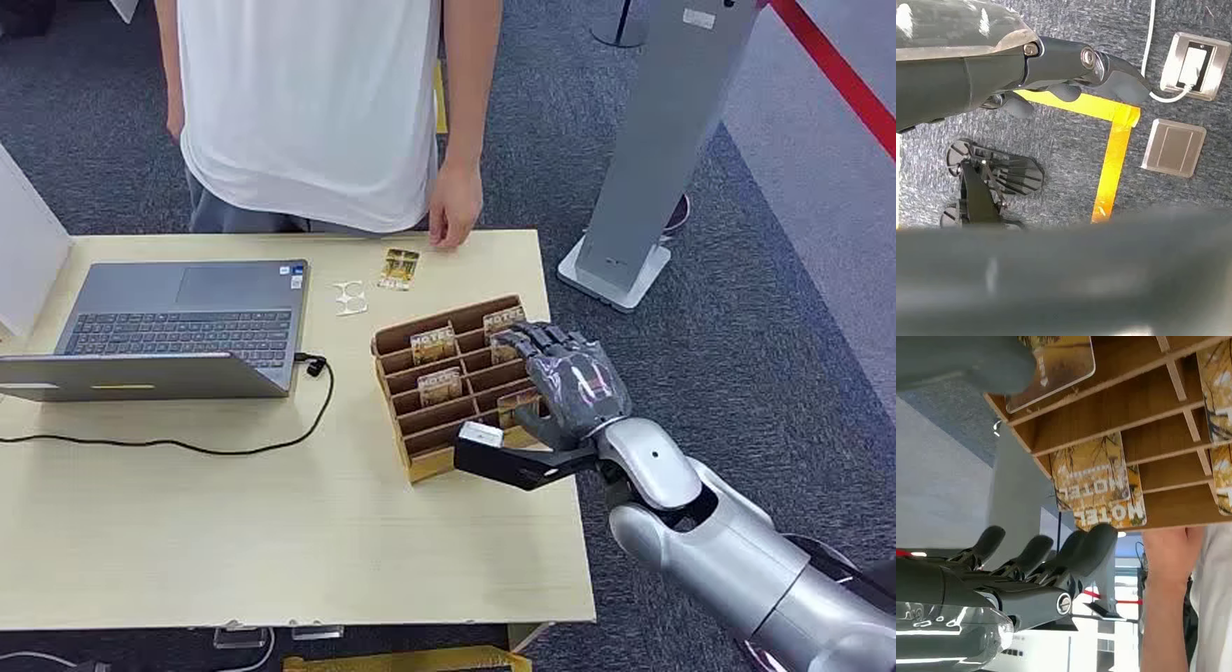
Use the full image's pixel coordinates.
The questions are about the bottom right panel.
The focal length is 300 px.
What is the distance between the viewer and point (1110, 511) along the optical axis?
0.22m

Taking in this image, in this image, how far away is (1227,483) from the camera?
7.30 inches

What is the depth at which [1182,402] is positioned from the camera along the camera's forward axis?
0.532 feet

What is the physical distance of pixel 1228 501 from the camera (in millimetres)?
187

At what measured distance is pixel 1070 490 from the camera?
21.5cm
